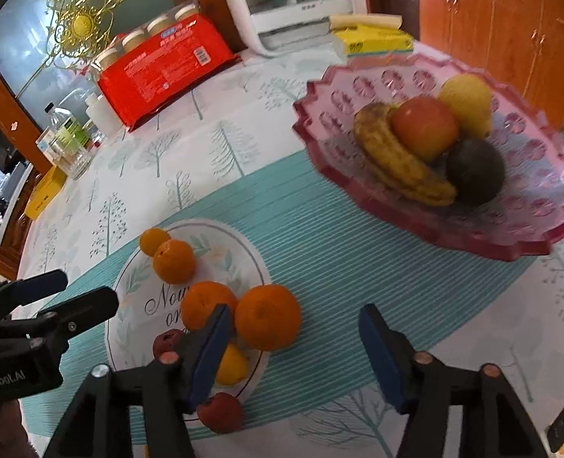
Q: So which is further, the spot at <164, 99> or the spot at <302, 392>?
A: The spot at <164, 99>
Q: Depth estimate for the spot at <147, 76>, please.
A: 39.2 cm
Q: Tell me the distance between the camera and the spot at <436, 74>.
A: 22.3 cm
Q: Straight-line distance, the spot at <164, 99> to the spot at <147, 76>?
A: 6.8 cm
Q: what depth is the spot at <380, 262> at
A: 18.3 cm
